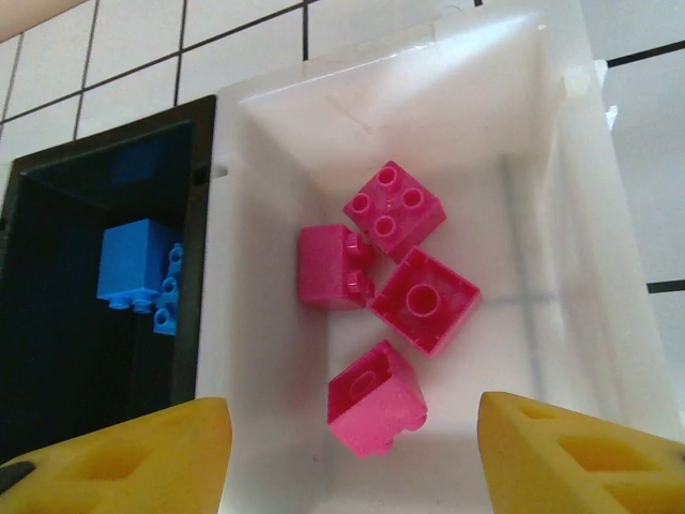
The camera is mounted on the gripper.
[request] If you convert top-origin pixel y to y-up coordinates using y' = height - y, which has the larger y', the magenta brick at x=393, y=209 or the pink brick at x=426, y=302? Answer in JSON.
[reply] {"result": "the magenta brick"}
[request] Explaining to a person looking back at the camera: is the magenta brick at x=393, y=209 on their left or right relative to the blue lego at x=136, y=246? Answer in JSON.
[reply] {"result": "left"}
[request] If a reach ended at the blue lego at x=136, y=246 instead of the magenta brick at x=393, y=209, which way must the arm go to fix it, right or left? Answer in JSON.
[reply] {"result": "right"}
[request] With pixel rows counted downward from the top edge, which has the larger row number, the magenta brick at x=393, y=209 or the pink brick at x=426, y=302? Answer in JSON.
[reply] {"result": "the pink brick"}
